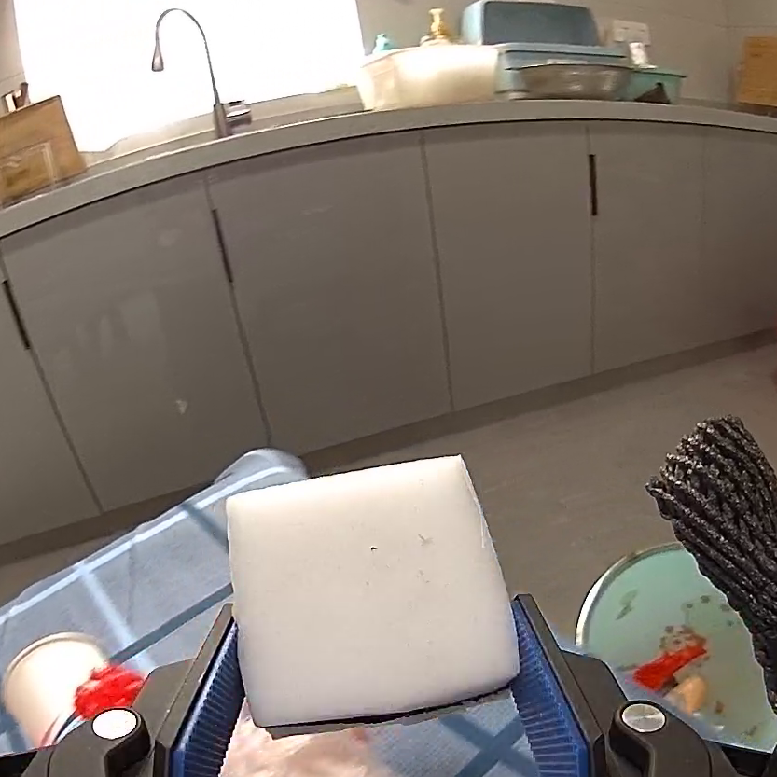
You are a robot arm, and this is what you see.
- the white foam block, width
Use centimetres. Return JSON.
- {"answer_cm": 5.5}
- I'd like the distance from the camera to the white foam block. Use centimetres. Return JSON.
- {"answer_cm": 11.4}
